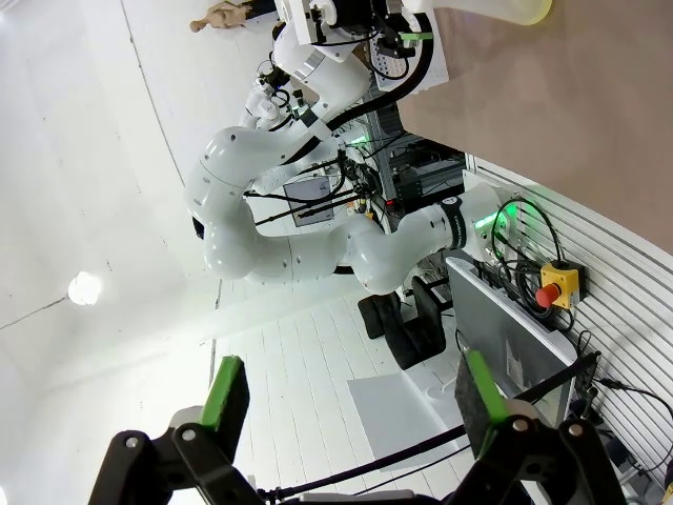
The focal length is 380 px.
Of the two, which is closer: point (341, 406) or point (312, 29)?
point (312, 29)

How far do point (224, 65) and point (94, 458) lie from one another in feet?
15.12

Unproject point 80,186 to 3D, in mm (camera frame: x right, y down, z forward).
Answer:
(-3306, -911, 4019)

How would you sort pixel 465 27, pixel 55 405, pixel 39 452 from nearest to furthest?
1. pixel 465 27
2. pixel 39 452
3. pixel 55 405

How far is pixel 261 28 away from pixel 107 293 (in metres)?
4.10

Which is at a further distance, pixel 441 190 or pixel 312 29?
pixel 441 190

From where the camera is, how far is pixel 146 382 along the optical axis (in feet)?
10.72

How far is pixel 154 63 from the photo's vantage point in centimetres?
393.5

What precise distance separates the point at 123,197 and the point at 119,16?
7.916ft

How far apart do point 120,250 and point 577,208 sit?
507.8 centimetres

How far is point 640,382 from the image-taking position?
51.2cm

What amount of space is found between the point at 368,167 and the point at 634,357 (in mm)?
1622

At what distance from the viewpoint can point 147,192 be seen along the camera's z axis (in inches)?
172.25

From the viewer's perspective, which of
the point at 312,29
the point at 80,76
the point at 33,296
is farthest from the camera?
the point at 33,296

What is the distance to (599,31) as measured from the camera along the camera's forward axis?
275 millimetres

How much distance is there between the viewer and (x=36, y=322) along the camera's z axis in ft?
14.42

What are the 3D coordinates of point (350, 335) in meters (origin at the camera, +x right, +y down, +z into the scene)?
(0.104, 0.668, 3.243)

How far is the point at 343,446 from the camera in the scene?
90.04 inches

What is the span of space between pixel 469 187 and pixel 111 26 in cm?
496.4

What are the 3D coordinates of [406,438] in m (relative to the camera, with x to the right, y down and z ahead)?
(0.325, 0.864, 1.663)

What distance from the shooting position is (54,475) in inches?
90.15

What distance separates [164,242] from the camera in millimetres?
4629

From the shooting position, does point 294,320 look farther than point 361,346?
Yes
